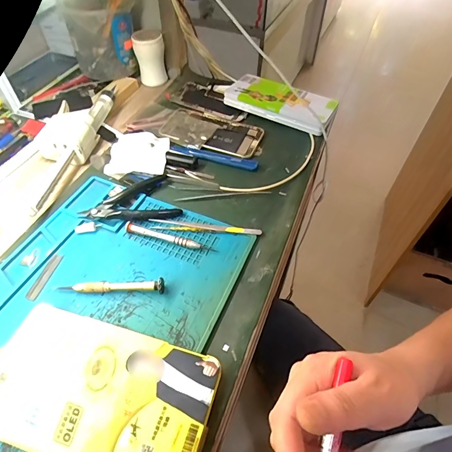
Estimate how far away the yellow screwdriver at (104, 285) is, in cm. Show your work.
Edges: (58, 287), (164, 287)
Physical size across the view ≈ 11.3 cm
Size in the image = 164 - 58 = 106 px
Focal length ≈ 330 px
Depth = focal length × physical size / size in the image = 330 × 11.3 / 106 = 35.2 cm
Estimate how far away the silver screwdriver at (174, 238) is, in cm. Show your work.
Edges: (125, 225), (213, 250)
Physical size across the view ≈ 10.8 cm
Size in the image = √((213 - 125)² + (250 - 225)²) = 91 px
Depth = focal length × physical size / size in the image = 330 × 10.8 / 91 = 39.2 cm
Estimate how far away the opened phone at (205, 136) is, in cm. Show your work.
Edges: (165, 123), (259, 145)
Physical size across the view ≈ 15.5 cm
Size in the image = √((259 - 165)² + (145 - 123)²) = 97 px
Depth = focal length × physical size / size in the image = 330 × 15.5 / 97 = 52.7 cm
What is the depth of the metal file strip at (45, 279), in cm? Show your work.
Edges: (59, 255), (28, 300)
Physical size across the view ≈ 6.1 cm
Size in the image = √((59 - 28)² + (300 - 255)²) = 55 px
Depth = focal length × physical size / size in the image = 330 × 6.1 / 55 = 36.6 cm
